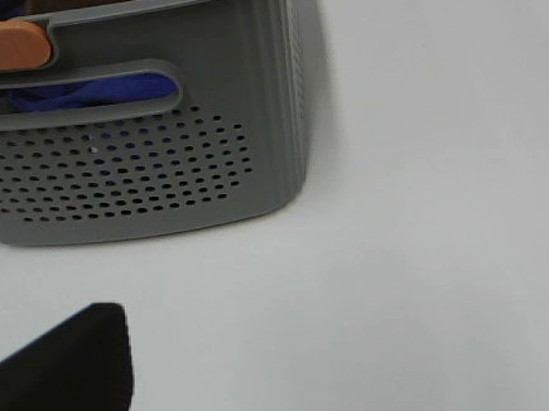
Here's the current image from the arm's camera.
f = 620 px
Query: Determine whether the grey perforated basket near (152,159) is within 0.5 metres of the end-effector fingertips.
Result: Yes
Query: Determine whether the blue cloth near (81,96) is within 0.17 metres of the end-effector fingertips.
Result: No
